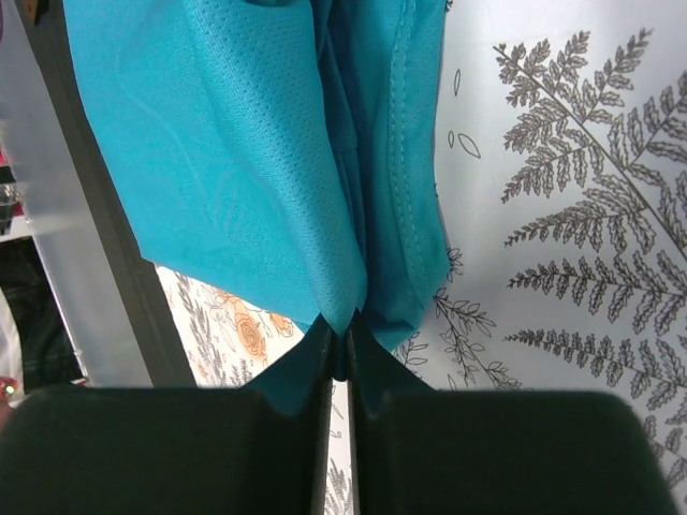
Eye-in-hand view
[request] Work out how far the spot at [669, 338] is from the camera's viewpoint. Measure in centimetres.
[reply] The depth is 10.0 centimetres.
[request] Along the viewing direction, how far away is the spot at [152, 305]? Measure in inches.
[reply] Roughly 14.2 inches.
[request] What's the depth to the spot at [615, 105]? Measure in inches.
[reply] Approximately 3.7 inches.
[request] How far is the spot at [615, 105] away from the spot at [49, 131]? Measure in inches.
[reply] 20.7 inches
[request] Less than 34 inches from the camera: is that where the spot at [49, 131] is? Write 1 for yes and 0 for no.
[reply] 1
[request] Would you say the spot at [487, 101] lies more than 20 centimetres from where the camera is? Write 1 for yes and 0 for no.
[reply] 0
